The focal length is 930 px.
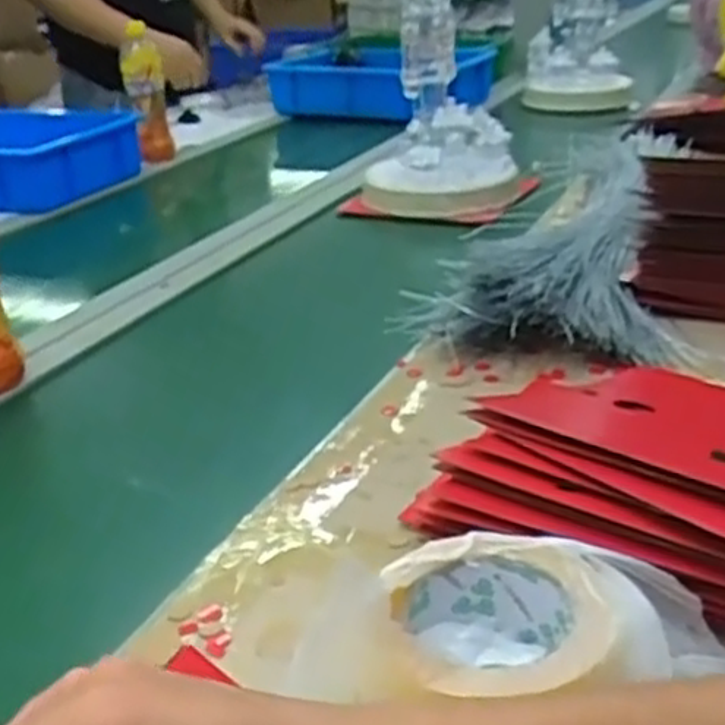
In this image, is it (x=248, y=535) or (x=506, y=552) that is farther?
(x=248, y=535)

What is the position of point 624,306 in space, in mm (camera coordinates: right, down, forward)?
(229, -48, 811)

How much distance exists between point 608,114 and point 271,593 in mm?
1574

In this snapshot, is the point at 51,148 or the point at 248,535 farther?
the point at 51,148

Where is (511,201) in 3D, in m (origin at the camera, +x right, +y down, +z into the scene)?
(0.198, -0.213, 1.242)

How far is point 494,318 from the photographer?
0.781m

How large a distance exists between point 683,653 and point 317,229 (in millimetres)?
953

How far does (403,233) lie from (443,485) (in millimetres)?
752

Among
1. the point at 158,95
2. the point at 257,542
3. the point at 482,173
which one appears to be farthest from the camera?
the point at 158,95

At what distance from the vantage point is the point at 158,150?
5.537 feet

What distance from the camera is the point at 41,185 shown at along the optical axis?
4.660 ft

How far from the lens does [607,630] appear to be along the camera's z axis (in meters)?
0.398

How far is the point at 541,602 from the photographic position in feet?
1.475

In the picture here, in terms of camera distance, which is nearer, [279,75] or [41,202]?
[41,202]

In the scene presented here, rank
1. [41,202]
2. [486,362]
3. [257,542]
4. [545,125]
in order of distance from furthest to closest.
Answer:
[545,125]
[41,202]
[486,362]
[257,542]

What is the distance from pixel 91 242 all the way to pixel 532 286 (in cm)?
97.9

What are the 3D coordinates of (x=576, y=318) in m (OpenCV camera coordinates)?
(0.176, -0.036, 0.766)

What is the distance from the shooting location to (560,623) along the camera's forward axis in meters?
0.444

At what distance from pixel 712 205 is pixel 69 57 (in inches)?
70.03

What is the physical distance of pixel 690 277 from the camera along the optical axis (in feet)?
2.729

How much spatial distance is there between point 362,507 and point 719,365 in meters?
0.337

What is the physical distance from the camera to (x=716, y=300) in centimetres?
82.3

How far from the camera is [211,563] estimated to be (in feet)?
1.875
